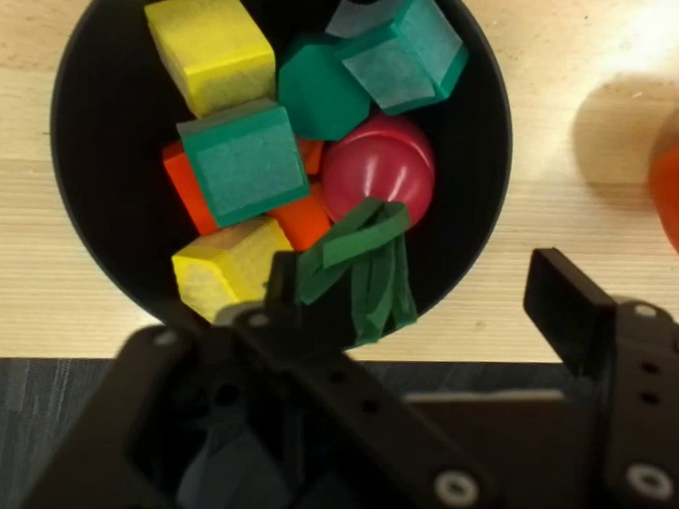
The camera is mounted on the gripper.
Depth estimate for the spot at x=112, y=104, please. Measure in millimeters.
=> 208mm
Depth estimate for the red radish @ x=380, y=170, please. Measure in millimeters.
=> 216mm
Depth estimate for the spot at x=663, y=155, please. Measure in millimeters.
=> 271mm
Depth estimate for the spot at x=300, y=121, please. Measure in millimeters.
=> 214mm
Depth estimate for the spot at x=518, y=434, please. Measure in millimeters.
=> 85mm
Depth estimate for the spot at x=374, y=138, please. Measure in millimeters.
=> 215mm
